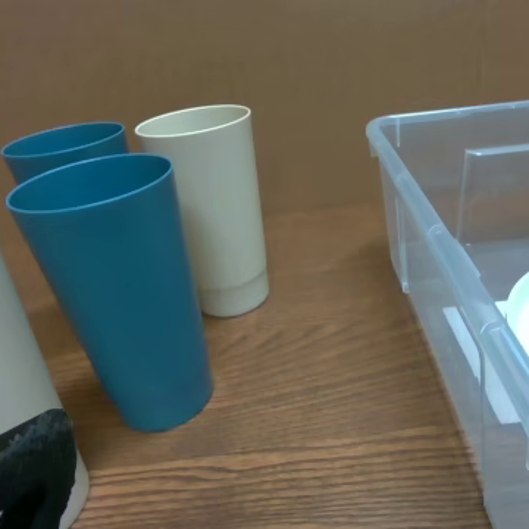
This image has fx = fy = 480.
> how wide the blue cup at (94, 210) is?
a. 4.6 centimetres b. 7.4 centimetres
b. 7.4 centimetres
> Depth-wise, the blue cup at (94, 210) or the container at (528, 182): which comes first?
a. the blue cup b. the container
a. the blue cup
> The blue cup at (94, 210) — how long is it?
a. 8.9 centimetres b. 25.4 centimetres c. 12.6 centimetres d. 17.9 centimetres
d. 17.9 centimetres
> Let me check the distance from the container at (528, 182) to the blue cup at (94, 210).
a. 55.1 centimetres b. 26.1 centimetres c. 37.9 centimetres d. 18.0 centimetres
c. 37.9 centimetres
